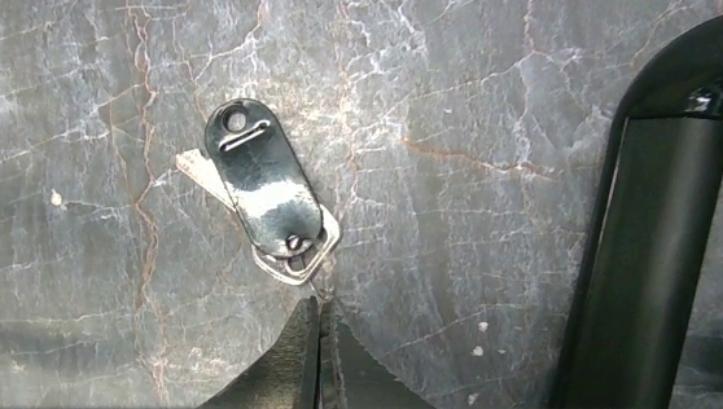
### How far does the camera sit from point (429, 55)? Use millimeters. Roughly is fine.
162 millimetres

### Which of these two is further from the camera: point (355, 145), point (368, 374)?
Point (355, 145)

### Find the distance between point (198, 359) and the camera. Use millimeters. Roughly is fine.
160 millimetres

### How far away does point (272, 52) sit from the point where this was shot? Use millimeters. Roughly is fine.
164 millimetres

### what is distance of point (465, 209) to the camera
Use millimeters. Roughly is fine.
159 millimetres

